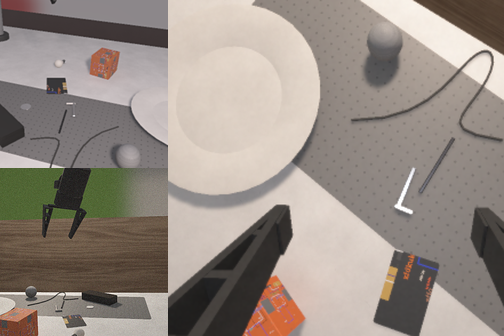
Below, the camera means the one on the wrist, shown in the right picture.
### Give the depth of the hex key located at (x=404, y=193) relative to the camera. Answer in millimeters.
357

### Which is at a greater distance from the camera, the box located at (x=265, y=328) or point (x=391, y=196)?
point (x=391, y=196)

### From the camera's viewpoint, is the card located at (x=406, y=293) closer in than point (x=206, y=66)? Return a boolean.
True

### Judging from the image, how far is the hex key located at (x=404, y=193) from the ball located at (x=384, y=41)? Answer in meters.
0.174

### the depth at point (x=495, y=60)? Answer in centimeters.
36.2

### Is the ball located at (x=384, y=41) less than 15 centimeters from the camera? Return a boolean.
False

